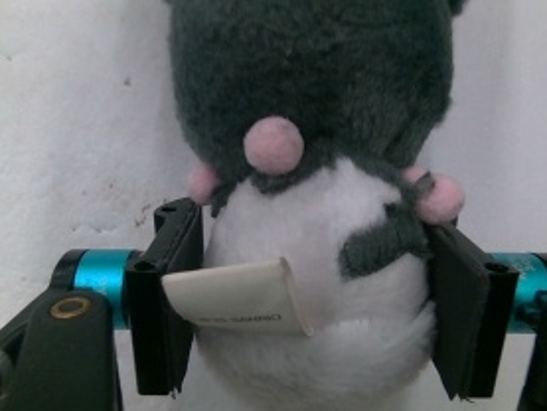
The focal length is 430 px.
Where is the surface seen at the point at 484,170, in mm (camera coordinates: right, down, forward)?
(61, -10, 126)

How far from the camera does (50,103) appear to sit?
12.7cm

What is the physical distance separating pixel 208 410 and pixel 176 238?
6.6 centimetres

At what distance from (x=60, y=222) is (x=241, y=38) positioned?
8.5 centimetres

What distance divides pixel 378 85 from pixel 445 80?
0.057 feet

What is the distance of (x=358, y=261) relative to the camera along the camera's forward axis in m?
0.069

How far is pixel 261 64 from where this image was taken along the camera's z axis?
72 mm

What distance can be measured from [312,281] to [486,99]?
92 millimetres

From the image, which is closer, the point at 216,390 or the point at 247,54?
the point at 247,54

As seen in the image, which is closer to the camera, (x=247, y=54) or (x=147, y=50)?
(x=247, y=54)

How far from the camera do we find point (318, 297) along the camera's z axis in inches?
2.66

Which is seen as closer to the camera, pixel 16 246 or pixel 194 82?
pixel 194 82

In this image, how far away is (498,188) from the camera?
12.5 centimetres

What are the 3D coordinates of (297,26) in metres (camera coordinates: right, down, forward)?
(0.004, -0.030, 0.072)

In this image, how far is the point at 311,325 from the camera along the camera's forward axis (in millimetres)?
67

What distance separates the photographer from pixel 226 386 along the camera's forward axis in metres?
0.065

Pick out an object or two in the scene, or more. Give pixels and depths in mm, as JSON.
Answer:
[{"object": "plush toy", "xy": [314, 170], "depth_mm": 74}]

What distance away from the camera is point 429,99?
0.082m
